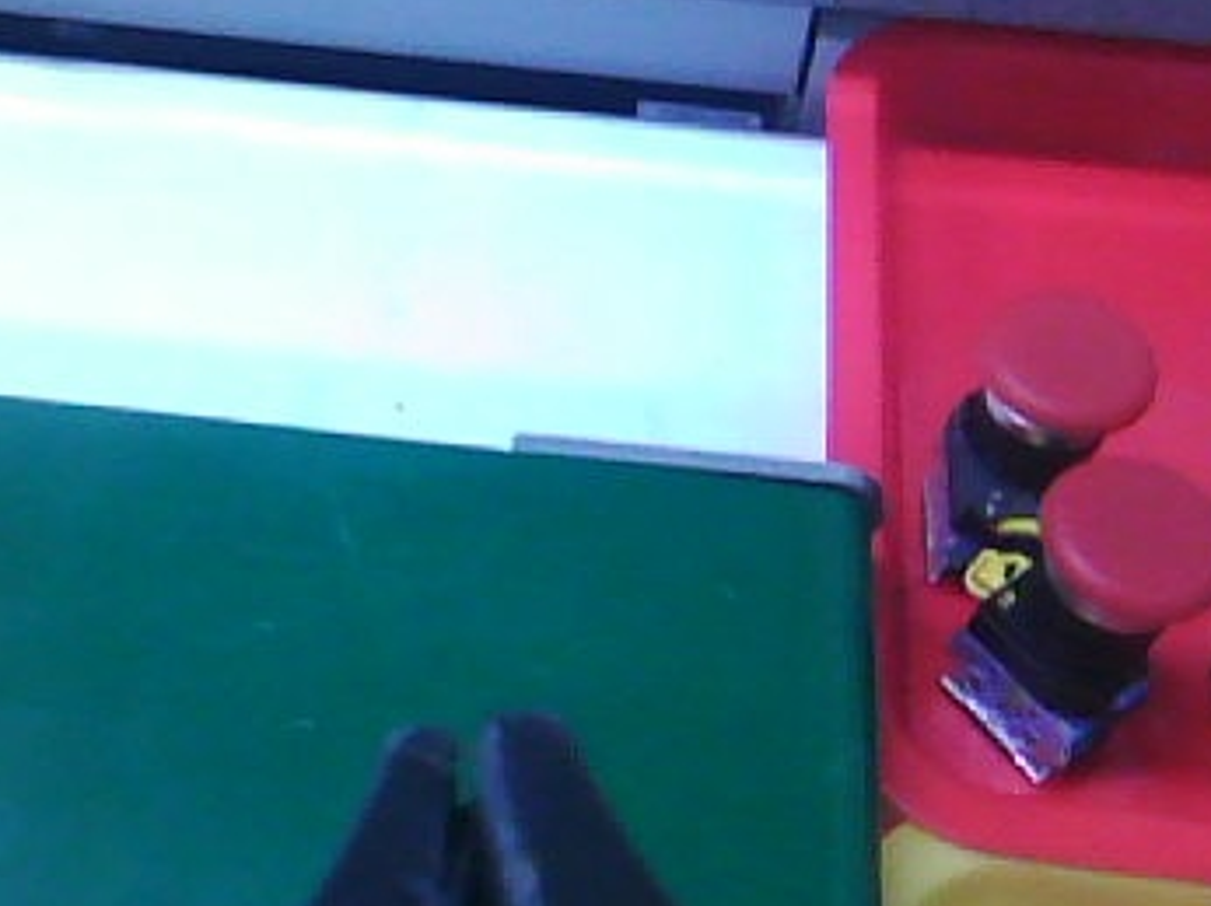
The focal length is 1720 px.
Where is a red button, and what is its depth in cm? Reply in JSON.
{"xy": [1132, 536], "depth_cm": 34.6}
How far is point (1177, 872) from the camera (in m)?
0.353
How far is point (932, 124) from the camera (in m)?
0.514
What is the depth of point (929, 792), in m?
0.363
